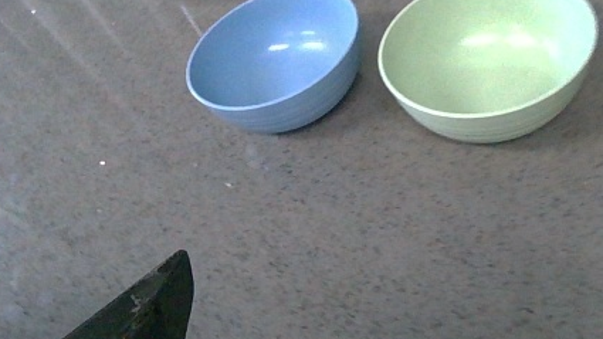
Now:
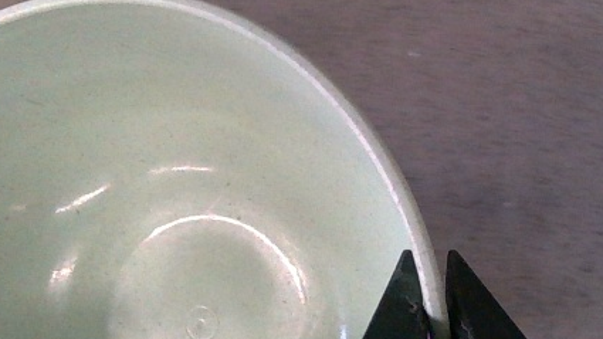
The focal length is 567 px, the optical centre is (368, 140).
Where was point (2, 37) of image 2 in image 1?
moved
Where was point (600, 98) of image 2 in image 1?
out of view
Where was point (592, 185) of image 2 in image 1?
hidden
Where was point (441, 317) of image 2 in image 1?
on the gripper
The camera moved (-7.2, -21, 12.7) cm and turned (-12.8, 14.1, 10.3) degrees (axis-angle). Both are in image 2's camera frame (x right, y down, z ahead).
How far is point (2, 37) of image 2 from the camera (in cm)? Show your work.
In image 1: it moved, so can't triangulate
Estimated depth ≈ 10.2 cm
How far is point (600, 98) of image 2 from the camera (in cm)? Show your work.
In image 1: out of view, so can't triangulate
Estimated depth ≈ 27.7 cm
